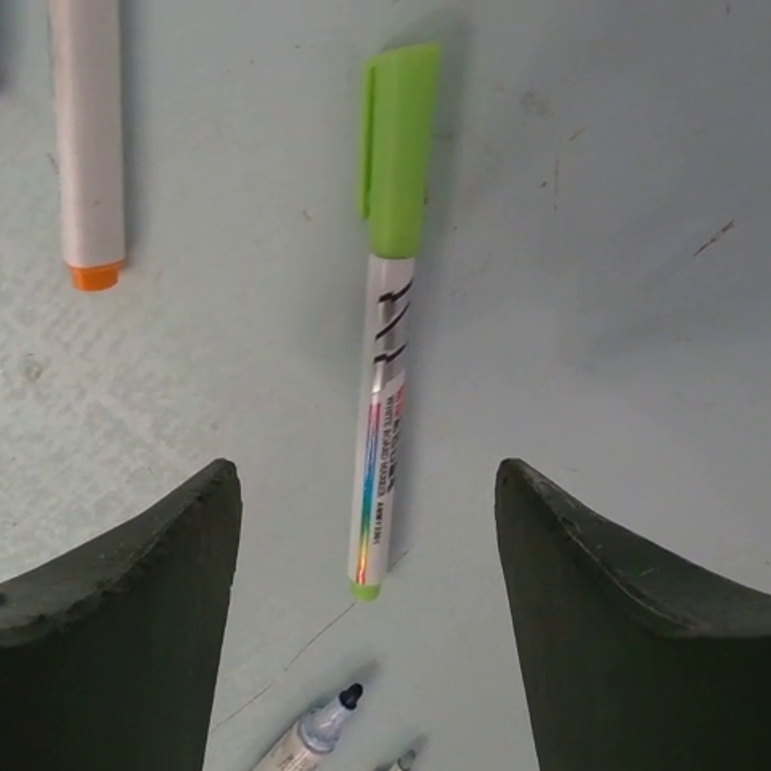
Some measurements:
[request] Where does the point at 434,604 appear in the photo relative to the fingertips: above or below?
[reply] below
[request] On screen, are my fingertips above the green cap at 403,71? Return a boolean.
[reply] false
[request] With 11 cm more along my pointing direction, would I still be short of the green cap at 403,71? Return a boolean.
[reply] false
